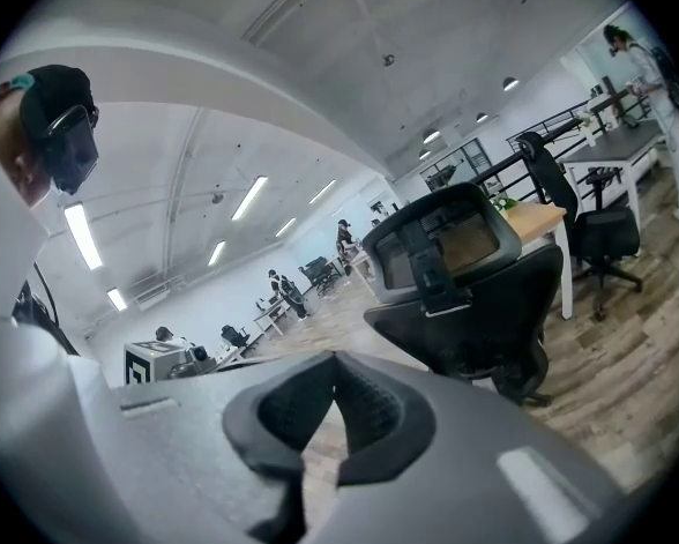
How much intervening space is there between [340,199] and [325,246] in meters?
1.863

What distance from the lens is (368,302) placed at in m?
3.321

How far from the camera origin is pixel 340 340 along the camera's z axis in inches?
104.79

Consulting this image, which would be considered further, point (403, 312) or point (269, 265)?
point (269, 265)

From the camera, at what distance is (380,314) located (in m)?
0.456

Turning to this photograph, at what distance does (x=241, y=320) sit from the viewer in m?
5.411

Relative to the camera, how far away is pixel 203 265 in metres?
4.914

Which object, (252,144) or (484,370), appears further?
(252,144)

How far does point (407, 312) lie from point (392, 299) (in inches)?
1.85

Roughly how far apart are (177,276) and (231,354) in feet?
11.609

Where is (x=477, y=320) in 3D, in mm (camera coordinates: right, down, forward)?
(313, 112, 332)

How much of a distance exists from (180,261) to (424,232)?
640.3 centimetres

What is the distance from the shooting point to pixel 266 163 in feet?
11.416

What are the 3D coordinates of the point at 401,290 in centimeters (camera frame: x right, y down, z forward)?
(14.5, 4.4, 39.7)

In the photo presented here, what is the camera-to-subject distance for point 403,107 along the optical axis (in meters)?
3.573

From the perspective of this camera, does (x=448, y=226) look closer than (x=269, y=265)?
Yes

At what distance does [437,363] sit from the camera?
553 millimetres

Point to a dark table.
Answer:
[621,143]
